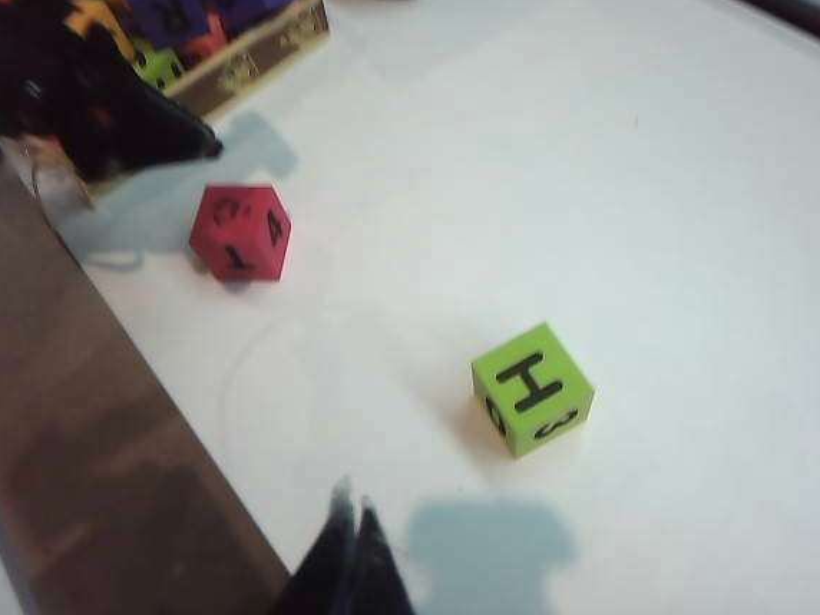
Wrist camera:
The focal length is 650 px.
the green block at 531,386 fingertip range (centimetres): 28
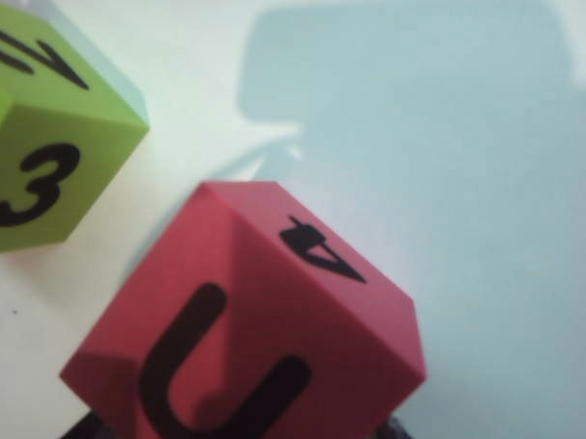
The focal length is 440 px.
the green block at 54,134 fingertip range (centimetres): 8
